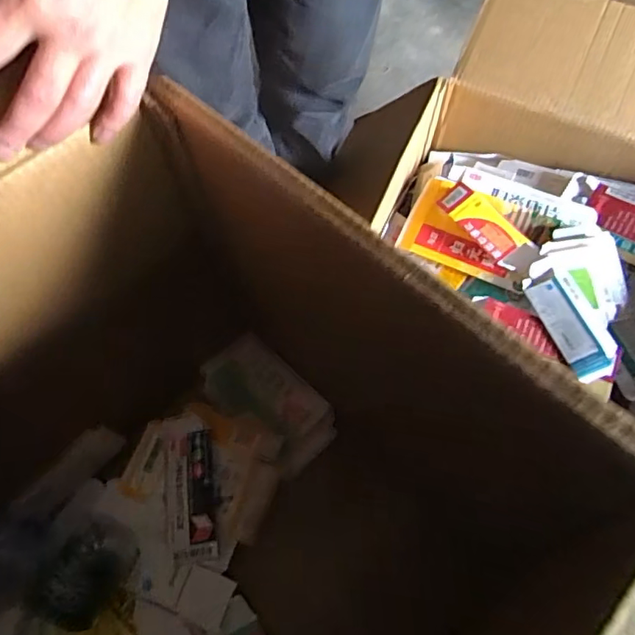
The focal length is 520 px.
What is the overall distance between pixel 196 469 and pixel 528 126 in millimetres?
687

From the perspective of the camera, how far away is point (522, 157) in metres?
0.86

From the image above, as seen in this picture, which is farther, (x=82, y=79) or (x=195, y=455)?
(x=195, y=455)

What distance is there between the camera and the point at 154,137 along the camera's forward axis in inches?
15.30

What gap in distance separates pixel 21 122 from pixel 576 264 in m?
0.67

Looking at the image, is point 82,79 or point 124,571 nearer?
point 82,79

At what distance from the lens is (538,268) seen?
71.3cm

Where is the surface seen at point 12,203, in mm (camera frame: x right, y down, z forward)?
(-200, -76, 341)

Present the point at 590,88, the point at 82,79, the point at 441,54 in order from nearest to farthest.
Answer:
1. the point at 82,79
2. the point at 590,88
3. the point at 441,54

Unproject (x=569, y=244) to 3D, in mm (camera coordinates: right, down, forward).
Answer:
(348, -102, 716)

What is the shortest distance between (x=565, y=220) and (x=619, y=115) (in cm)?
16.4

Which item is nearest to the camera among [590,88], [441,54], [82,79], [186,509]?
[82,79]

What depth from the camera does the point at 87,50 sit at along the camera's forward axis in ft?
0.96

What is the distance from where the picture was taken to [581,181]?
2.585 feet

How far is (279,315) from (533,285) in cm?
35.1

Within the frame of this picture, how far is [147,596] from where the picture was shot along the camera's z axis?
1.717ft

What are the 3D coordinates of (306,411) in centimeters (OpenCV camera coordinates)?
(-1.2, 10.3, 58.8)

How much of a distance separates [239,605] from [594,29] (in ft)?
2.94

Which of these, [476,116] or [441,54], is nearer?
[476,116]

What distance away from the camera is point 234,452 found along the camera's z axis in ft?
1.85

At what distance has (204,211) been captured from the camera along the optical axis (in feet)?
1.49

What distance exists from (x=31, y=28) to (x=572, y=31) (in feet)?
2.57

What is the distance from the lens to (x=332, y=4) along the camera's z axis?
1.716 ft
